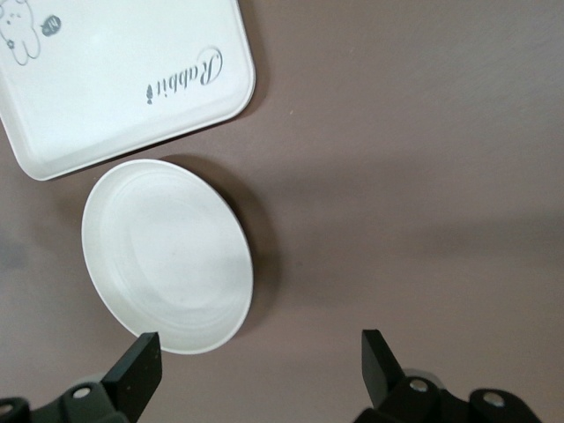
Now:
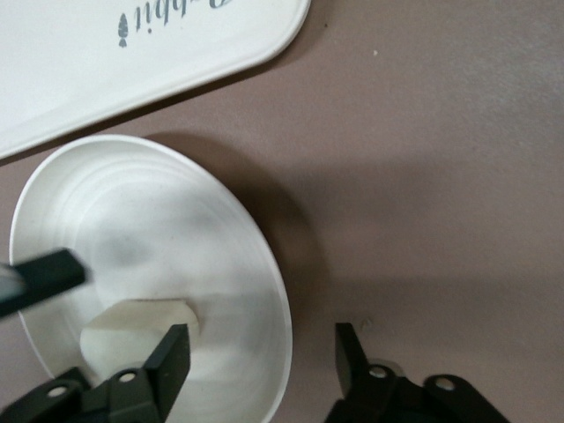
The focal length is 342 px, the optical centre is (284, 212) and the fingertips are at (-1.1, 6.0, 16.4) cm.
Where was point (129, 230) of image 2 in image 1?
[155, 216]
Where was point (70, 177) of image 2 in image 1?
[118, 183]
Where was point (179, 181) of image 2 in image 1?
[186, 184]
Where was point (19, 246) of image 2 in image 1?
[87, 230]
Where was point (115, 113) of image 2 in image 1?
[146, 145]
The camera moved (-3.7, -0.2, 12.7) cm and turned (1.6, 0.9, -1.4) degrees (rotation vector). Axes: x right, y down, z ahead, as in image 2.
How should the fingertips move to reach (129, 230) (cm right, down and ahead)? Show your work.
In image 1: (155, 216)
Lens distortion: small
With the camera's turn undone = (155, 216) rotated by (-1.6, -0.9, 1.4) degrees = (149, 222)
Parallax in x = 149 - 129 = 20 px
Pixels from centre = 149 - 284 = -135 px
Depth = (focal length * move right - pixels from centre * move ahead) / parallax = (342 * (-3.7) - (-135) * 12.7) / 20 = (-1265.4 - (-1714.5)) / 20 = 449.1 / 20 = 22.5 cm
Right of the camera = (x - centre x) * depth / focal length = (129 - 284) * 22.5 / 342 = -10.2 cm
Down from the camera = (y - centre y) * depth / focal length = (230 - 212) * 22.5 / 342 = 1.2 cm
Offset = (right, down, depth) - fingertips = (-10.2, 1.2, 22.5) - (-1.1, 6.0, 16.4) = (-9.1, -4.8, 6.1) cm
If I closed now, would that point be between the fingertips? no
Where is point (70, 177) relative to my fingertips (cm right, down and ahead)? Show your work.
In image 1: (118, 183)
Lens distortion: small
With the camera's turn undone = (118, 183) rotated by (-1.6, -0.9, 1.4) degrees = (112, 188)
Parallax in x = 112 - 70 = 42 px
Pixels from centre = 112 - 284 = -172 px
Depth = (focal length * move right - pixels from centre * move ahead) / parallax = (342 * (-3.7) - (-172) * 12.7) / 42 = (-1265.4 - (-2184.4)) / 42 = 919 / 42 = 21.9 cm
Right of the camera = (x - centre x) * depth / focal length = (70 - 284) * 21.9 / 342 = -13.7 cm
Down from the camera = (y - centre y) * depth / focal length = (177 - 212) * 21.9 / 342 = -2.2 cm
Offset = (right, down, depth) - fingertips = (-13.7, -2.2, 21.9) - (-1.1, 6.0, 16.4) = (-12.6, -8.2, 5.5) cm
If I closed now, would that point be between the fingertips? no
